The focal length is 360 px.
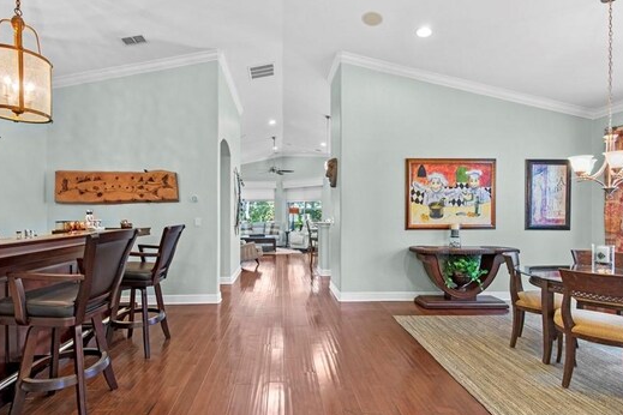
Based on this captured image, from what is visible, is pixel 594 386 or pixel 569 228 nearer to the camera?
pixel 594 386

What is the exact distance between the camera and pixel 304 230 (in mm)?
12860

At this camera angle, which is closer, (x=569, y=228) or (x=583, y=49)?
(x=583, y=49)

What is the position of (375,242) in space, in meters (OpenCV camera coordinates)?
(0.89, 0.51, 5.22)

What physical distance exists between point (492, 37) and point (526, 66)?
828mm

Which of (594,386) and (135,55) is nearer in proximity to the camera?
(594,386)

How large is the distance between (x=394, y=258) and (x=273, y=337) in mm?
2328

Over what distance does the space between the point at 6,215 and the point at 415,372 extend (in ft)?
15.9

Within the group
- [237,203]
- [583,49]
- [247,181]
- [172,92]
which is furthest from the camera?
[247,181]

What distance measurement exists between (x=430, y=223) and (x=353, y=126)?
5.82ft

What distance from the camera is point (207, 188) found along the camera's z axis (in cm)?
499

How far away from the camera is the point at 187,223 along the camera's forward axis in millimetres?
4963

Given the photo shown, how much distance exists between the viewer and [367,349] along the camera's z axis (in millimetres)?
3353

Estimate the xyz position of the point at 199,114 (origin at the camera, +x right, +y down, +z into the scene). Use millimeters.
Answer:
(-1565, -1293, 5037)

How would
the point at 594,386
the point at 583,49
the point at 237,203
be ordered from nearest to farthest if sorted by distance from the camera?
the point at 594,386 < the point at 583,49 < the point at 237,203

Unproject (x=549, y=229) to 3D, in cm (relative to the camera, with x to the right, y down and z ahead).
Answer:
(349, 33, 555)

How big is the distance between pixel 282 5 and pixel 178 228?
8.66 ft

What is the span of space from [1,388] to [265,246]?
8.43 metres

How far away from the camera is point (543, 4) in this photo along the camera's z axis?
3616 mm

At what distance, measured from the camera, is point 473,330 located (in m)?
3.98

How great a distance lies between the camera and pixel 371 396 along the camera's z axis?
249 cm

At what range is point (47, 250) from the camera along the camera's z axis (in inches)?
91.1

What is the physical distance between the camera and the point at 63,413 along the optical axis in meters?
2.18
